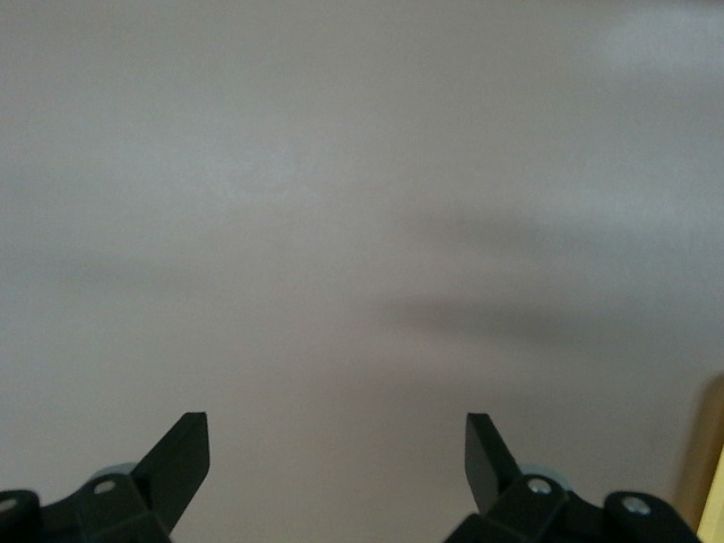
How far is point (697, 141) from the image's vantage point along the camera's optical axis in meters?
0.415

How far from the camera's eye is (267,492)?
50.1 centimetres

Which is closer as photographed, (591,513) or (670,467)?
(591,513)

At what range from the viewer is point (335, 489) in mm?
494

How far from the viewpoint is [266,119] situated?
439 millimetres

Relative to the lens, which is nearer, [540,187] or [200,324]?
[540,187]

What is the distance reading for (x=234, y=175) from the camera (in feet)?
1.473

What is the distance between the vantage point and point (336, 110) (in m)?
0.434

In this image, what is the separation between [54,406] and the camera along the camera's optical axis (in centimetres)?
50.4

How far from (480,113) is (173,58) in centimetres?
31.0

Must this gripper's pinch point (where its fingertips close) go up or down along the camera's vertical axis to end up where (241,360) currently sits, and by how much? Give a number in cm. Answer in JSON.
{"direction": "down", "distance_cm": 3.0}

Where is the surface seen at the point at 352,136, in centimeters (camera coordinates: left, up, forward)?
(1.3, 13.9, 43.6)

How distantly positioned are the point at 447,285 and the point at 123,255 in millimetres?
347

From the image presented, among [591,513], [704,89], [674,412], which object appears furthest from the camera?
[674,412]

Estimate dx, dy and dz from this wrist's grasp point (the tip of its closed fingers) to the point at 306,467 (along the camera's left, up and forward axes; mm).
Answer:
(57, -154, 328)

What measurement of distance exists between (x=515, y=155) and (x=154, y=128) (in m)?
0.366

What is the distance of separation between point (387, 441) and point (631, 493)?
406 millimetres

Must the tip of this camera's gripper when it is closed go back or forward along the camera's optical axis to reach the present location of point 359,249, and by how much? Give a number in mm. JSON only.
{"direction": "forward", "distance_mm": 288}

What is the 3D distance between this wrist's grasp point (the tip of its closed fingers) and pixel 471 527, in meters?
0.086

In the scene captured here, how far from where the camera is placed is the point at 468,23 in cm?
41.4

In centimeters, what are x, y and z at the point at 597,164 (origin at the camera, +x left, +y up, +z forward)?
(-22.6, 10.9, 42.4)

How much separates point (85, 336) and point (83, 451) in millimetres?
142

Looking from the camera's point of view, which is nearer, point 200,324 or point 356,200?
point 356,200

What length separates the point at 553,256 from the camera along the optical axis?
440 mm

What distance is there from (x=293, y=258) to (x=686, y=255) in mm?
394

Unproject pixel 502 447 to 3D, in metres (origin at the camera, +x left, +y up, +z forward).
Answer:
(-0.040, -0.049, 0.126)

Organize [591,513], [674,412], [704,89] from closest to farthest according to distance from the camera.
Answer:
[591,513]
[704,89]
[674,412]
